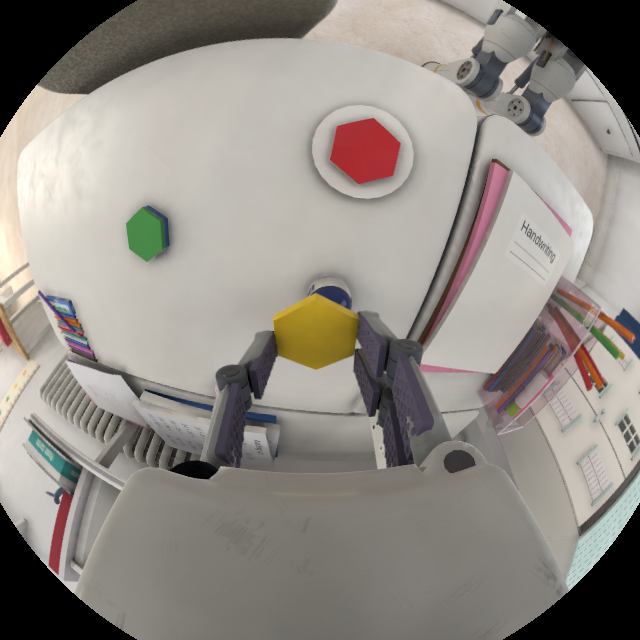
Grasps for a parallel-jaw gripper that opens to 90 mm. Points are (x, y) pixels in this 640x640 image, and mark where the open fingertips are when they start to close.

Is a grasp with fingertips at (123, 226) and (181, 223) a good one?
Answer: Yes

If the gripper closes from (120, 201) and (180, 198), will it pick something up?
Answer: No

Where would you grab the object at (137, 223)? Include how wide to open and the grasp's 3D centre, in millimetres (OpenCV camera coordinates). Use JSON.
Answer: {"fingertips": [[139, 199], [161, 264]], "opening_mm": 78, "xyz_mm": [-179, -92, 172]}

